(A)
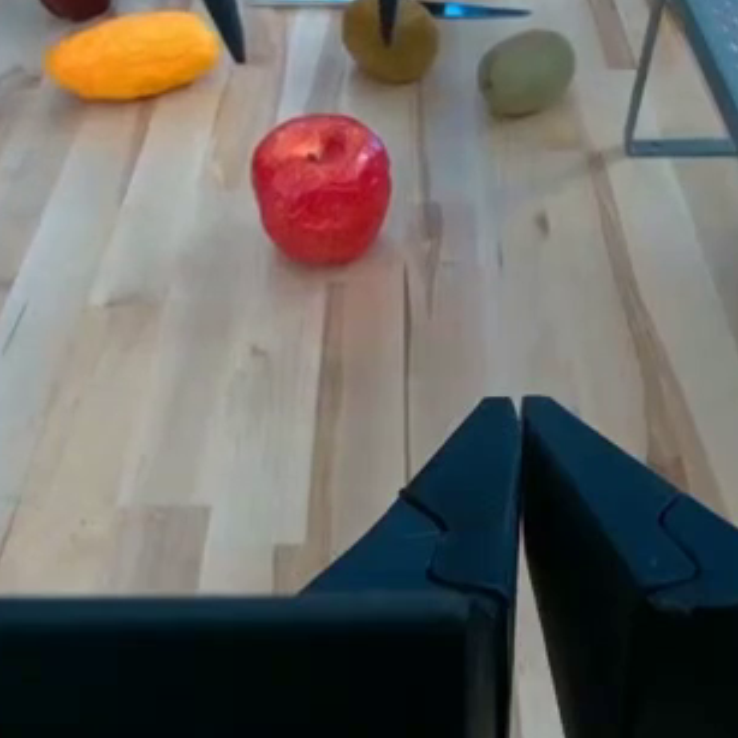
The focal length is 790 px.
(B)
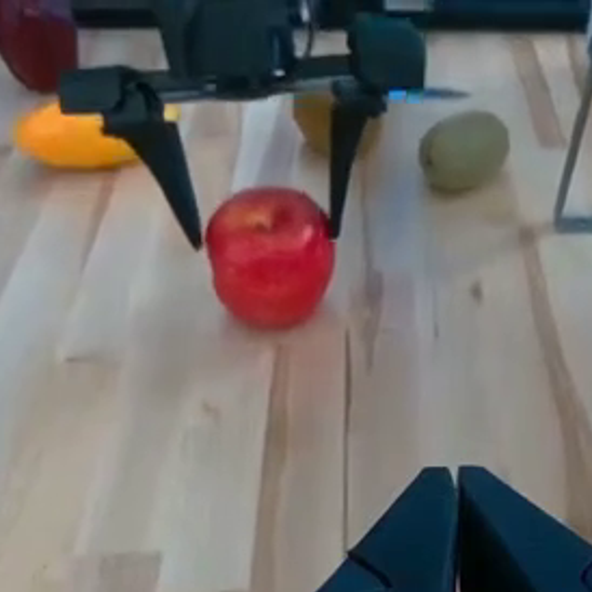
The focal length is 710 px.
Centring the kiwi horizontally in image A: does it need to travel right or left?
Left

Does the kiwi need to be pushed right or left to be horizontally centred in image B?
Left

